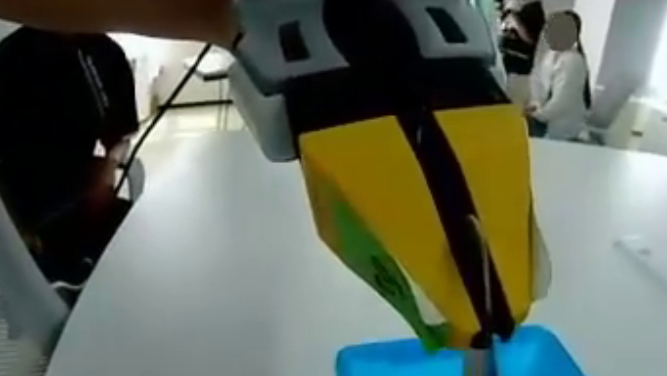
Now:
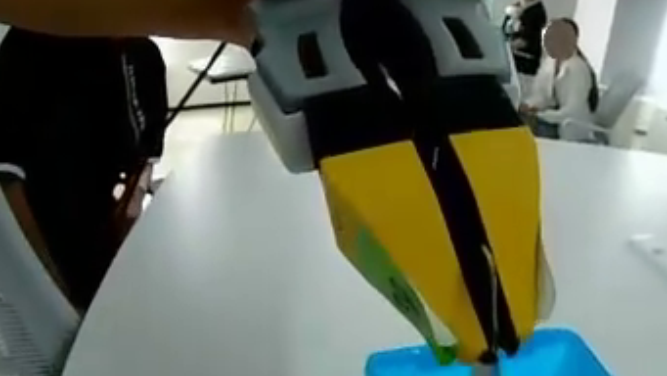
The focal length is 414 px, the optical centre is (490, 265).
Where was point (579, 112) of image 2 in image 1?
[574, 111]
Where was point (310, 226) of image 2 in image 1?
[295, 224]
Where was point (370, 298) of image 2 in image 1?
[352, 297]
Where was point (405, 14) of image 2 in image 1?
moved
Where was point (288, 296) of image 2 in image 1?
[271, 294]
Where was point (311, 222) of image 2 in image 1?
[298, 220]
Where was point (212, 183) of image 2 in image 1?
[201, 180]
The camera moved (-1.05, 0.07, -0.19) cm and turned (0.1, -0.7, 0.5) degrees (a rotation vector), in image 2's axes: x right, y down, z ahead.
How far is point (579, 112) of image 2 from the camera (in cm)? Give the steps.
Same point in image 1: (574, 111)
Lens distortion: too large to triangulate
Estimated depth ~ 212.2 cm
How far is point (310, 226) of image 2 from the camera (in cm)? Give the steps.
Same point in image 1: (295, 224)
Lens distortion: too large to triangulate
Estimated depth ~ 39.1 cm
